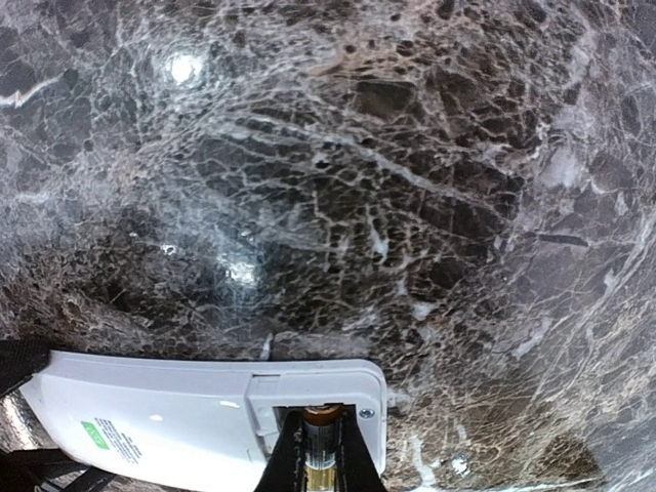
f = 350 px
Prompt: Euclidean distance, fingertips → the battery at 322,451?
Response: 8 mm.

